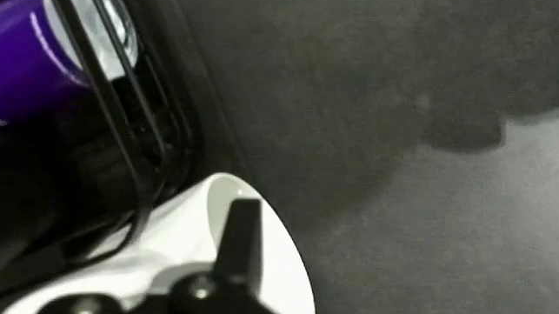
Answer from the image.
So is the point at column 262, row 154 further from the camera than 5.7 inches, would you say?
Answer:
yes
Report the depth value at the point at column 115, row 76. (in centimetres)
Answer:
approximately 25.6 centimetres
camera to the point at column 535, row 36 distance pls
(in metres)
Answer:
approximately 0.287 metres
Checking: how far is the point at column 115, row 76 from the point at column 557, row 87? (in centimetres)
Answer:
approximately 19.6 centimetres
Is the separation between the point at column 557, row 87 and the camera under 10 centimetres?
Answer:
no
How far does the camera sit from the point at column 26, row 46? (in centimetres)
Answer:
approximately 24.7 centimetres
